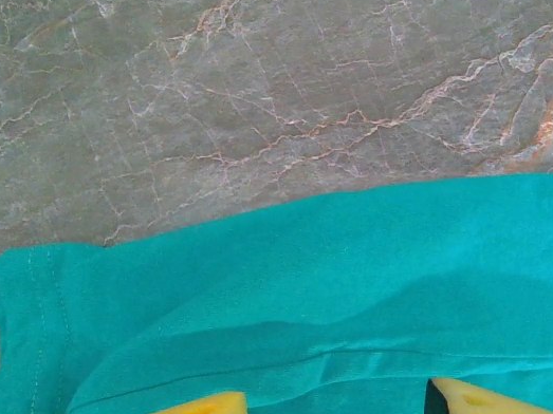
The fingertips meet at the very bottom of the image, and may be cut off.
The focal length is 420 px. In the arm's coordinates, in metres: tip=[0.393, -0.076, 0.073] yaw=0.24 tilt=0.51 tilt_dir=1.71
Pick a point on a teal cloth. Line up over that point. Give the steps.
Teal cloth: at (523, 287)
Going straight down, the gripper lands at: (327, 353)
Error right in the picture ≈ 0.071 m
Error up in the picture ≈ 0.023 m
Picture right, in the arm's axes = (cos(yaw), sin(yaw)) = (cos(0.24), sin(0.24)) = (0.971, 0.238)
Picture up, in the arm's axes = (-sin(yaw), cos(yaw)) = (-0.238, 0.971)
Move = error right × picture right + error up × picture up = 0.071 × (0.971, 0.238) + 0.023 × (-0.238, 0.971) = (0.063, 0.039) m
New position = tip + move = (0.393, -0.076) + (0.063, 0.039) = (0.456, -0.037) m
Length of the move = √(0.063² + 0.039²) = 0.074 m
Lined up before moving (within 0.02 m)? 0.074 ≥ 0.02, so no
